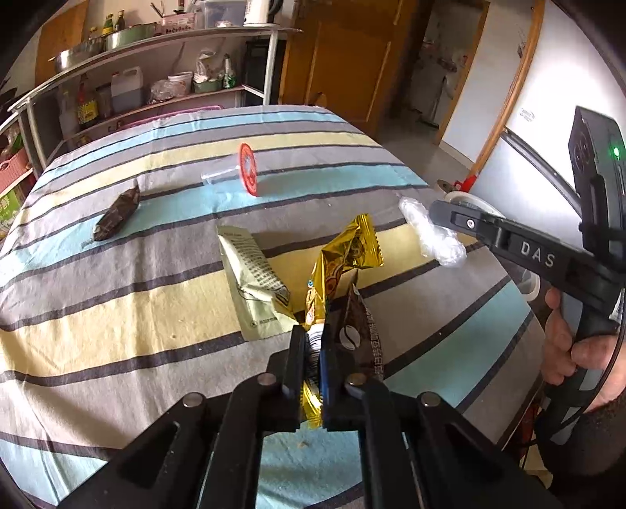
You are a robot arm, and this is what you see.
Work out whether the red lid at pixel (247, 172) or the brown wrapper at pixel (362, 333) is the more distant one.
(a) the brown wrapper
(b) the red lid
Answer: (b) the red lid
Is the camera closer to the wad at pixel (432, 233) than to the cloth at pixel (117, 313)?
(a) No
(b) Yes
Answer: (a) No
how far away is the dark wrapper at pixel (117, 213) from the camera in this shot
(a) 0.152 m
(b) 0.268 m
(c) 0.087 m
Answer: (a) 0.152 m
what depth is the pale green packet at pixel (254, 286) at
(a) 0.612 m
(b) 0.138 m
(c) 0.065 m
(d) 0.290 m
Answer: (b) 0.138 m
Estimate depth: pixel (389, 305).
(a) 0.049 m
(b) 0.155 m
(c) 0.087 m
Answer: (b) 0.155 m
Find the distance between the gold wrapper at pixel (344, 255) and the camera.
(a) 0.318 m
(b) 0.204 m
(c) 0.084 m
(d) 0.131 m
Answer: (d) 0.131 m
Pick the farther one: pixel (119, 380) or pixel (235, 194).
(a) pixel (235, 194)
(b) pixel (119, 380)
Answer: (a) pixel (235, 194)
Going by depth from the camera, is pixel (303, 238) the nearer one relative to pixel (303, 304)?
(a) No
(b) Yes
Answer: (a) No
